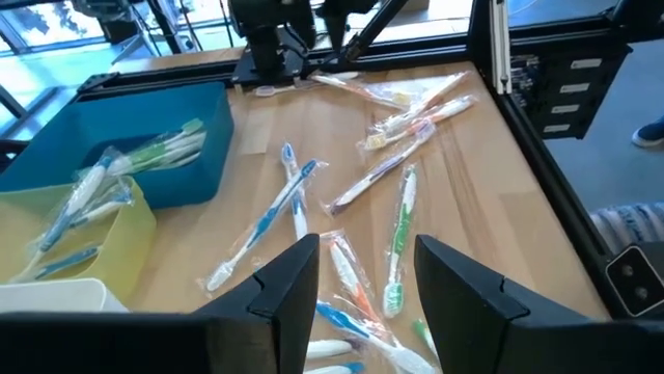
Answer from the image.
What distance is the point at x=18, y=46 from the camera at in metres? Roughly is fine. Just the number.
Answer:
3.24
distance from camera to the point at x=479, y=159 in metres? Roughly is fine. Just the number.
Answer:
0.41
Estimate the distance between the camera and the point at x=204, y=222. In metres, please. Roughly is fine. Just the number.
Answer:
0.40
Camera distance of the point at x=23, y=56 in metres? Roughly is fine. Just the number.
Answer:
3.24
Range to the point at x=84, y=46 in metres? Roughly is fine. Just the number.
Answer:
3.22
